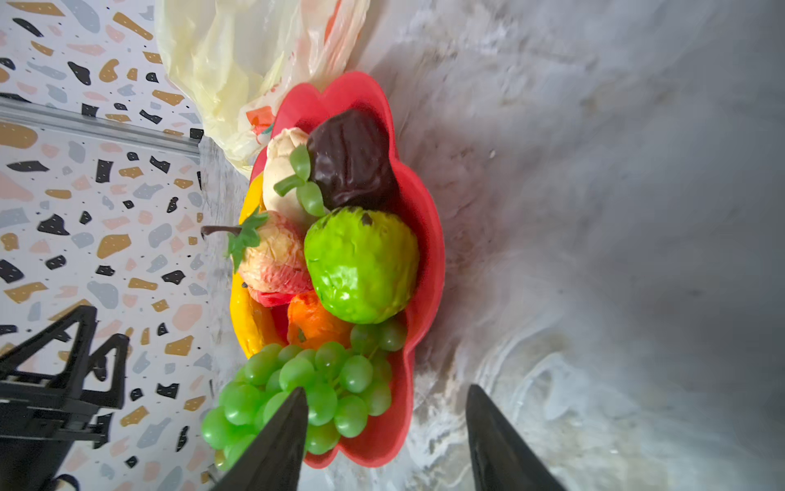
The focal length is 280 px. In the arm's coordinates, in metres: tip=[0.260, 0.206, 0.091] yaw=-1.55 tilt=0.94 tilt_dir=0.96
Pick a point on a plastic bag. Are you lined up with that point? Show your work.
Plastic bag: pixel (214, 50)
Where the gripper would land, going straight down: (498, 349)
Offset right in the image: about -0.272 m
Offset up in the image: about 0.253 m
Image right, in the arm's axes = (cos(yaw), sin(yaw)) = (cos(-1.55), sin(-1.55)) = (0.021, -1.000)
Image up, in the arm's axes = (-sin(yaw), cos(yaw)) = (1.000, 0.021)
Move = offset right * image right + offset up * image up = -0.272 * (0.021, -1.000) + 0.253 * (1.000, 0.021) = (0.247, 0.277) m
Target = tip + move = (0.260, 0.206) + (0.247, 0.277) = (0.507, 0.483) m
Length of the move = sqrt(0.247^2 + 0.277^2) = 0.371 m
Lined up (within 0.02 m)? 0.371 >= 0.02, so no
